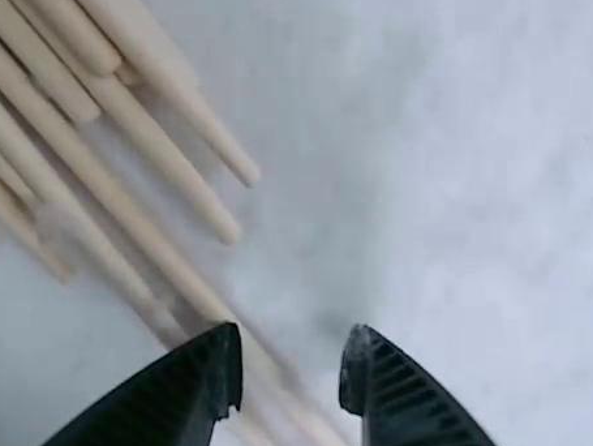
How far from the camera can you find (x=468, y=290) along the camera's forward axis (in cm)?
14.9

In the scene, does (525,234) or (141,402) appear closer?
(141,402)

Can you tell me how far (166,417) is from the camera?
0.10 meters

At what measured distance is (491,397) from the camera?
16.1cm

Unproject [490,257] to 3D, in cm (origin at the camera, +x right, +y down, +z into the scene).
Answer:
(4.6, 0.8, 14.6)

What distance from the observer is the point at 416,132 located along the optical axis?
0.13 meters

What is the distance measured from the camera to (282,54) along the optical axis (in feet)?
0.41

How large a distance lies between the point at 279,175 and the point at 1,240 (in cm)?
6.8

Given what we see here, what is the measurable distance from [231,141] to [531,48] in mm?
66

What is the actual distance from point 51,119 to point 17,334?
0.06 metres

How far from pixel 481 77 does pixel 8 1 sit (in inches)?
3.84

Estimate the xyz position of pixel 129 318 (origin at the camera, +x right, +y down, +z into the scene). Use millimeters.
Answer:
(-42, 24, 145)

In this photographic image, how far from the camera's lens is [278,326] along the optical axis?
0.483 ft

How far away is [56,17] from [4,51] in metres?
0.02

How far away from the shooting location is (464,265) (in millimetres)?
146

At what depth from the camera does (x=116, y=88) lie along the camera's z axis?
12.3 centimetres

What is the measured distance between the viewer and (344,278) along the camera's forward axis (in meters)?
0.14

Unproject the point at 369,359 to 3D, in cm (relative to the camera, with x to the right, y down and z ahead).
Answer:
(1.4, 2.7, 11.7)

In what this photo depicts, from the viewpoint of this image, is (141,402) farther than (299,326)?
No

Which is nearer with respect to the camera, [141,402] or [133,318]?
[141,402]

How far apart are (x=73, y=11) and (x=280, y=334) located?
0.09 meters
